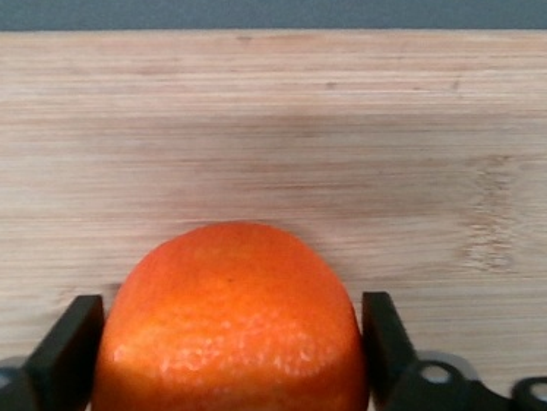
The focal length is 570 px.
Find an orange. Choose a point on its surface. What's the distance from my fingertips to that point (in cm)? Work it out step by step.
Where the fingertips would meet: at (235, 340), depth: about 16.4 cm
Orange: at (231, 357), depth: about 11.5 cm
Forward = object depth - fingertip depth = 11.5 - 16.4 = -4.9 cm
Right of the fingertips: about 0.2 cm
Down from the fingertips: about -1.5 cm
Straight-line distance = sqrt(forward^2 + right^2 + down^2) = sqrt((-4.9)^2 + 0.2^2 + (-1.5)^2) = 5.1 cm
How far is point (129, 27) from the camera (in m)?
0.164
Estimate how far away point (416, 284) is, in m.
0.170
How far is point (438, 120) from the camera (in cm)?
16.0
